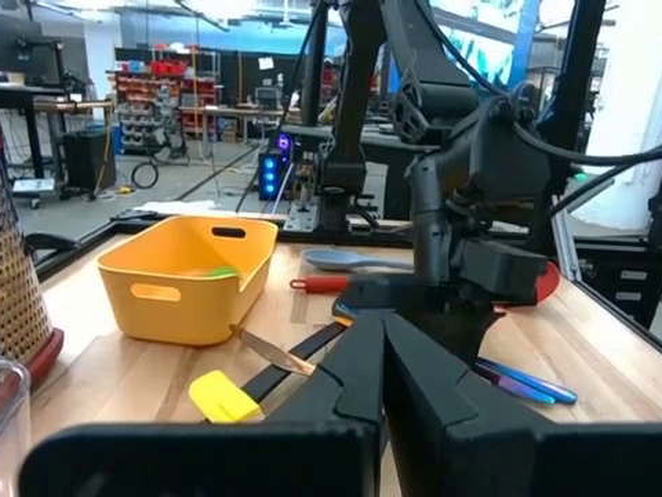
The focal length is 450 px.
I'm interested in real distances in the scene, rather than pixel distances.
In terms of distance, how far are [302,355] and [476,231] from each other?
17.3 centimetres

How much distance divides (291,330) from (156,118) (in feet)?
13.90

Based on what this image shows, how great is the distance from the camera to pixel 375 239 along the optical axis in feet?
2.39

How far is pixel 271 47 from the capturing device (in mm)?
4317

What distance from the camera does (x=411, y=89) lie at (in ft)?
1.22

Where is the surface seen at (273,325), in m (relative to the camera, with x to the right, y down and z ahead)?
(-0.058, 0.078, 0.453)

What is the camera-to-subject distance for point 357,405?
0.204 feet

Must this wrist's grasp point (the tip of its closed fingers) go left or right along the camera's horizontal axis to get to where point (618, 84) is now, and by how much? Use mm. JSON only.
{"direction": "right", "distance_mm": 2085}

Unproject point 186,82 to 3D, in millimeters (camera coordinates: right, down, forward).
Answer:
(-1360, -1569, 4239)

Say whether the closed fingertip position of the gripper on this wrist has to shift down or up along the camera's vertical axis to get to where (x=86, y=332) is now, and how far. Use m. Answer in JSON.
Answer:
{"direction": "down", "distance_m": 0.059}

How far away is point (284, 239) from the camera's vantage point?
0.72 metres

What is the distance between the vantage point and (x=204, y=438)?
35 mm

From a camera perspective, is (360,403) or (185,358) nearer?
(360,403)

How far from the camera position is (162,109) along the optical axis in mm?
4155

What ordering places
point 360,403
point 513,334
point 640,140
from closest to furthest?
point 360,403 → point 513,334 → point 640,140

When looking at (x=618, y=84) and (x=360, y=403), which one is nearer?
(x=360, y=403)

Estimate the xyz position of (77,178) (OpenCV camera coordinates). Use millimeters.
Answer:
(-1928, -530, 3419)

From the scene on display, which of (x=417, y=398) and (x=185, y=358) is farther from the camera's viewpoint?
(x=185, y=358)

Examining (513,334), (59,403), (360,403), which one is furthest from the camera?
(513,334)

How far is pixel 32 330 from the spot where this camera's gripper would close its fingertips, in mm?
347

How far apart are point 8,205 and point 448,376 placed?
1.246ft

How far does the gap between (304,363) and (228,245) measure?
28.1 cm

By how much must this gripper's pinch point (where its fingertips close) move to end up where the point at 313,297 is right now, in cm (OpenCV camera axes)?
(-3.2, 3.7, 40.9)

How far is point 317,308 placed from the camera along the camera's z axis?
1.616ft

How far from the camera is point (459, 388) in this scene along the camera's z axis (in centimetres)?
6.7

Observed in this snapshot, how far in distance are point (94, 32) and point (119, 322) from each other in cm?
472.0

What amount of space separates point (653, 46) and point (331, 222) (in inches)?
134.50
